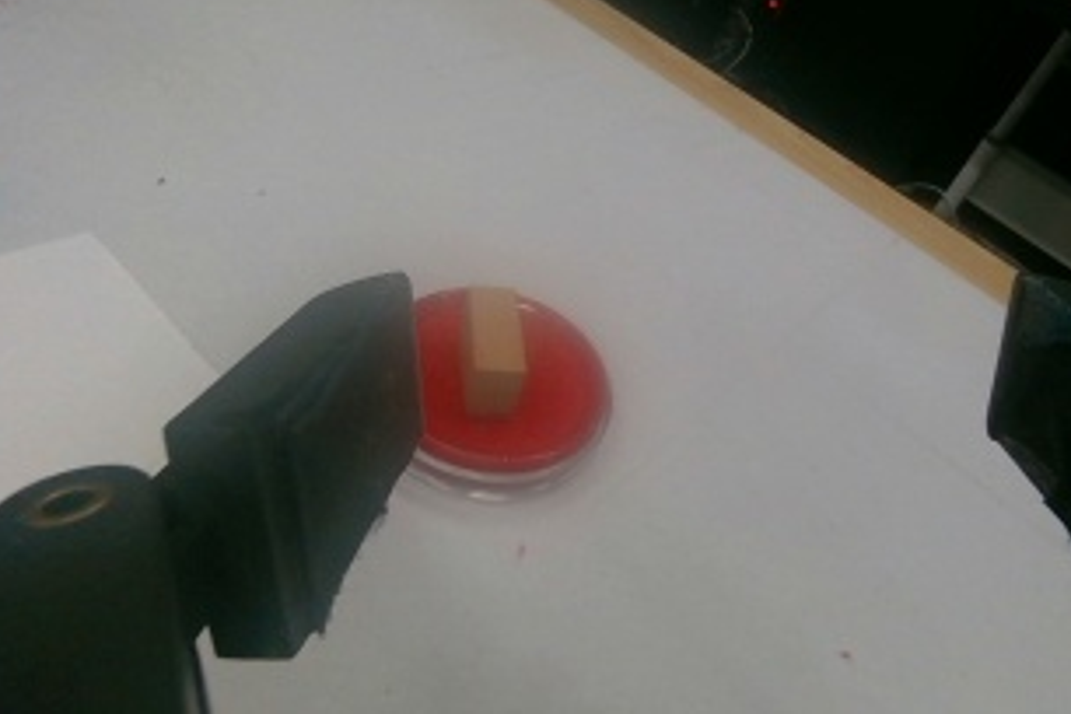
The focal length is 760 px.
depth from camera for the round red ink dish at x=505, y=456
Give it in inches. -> 8.7 in from the camera.
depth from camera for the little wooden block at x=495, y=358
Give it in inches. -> 8.5 in from the camera.
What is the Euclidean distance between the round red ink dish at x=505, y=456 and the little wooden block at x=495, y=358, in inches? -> Close to 1.1 in.
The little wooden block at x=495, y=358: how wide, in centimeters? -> Roughly 1.7 cm.
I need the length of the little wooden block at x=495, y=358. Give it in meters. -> Probably 0.039 m.
